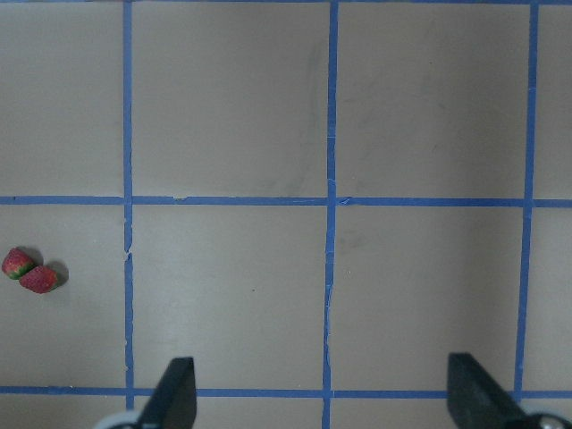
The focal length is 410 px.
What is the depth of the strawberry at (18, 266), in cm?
47.6
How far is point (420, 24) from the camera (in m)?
0.486
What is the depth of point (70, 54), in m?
0.488
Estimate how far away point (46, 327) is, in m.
0.508
